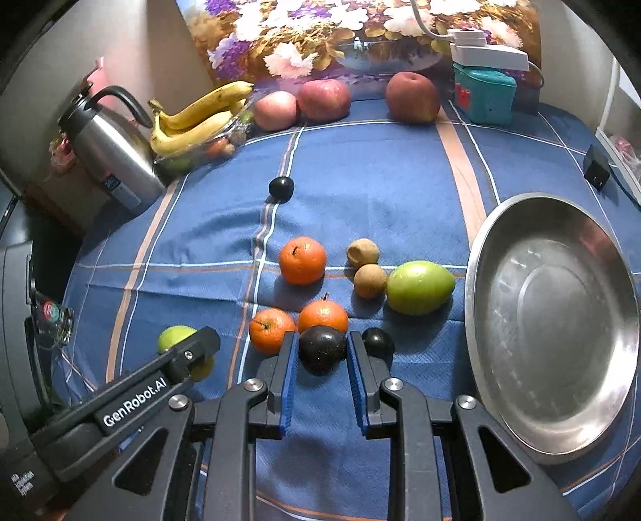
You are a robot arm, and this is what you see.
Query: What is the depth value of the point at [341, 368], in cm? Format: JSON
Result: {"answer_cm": 17.6}
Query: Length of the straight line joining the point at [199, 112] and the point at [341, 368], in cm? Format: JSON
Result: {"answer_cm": 41.7}
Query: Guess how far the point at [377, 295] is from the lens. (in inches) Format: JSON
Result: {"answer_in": 7.3}
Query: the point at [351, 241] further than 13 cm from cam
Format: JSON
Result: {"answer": true}
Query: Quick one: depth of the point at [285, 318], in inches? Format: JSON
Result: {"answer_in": 7.3}
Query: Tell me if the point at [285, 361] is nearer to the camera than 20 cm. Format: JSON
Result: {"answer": true}
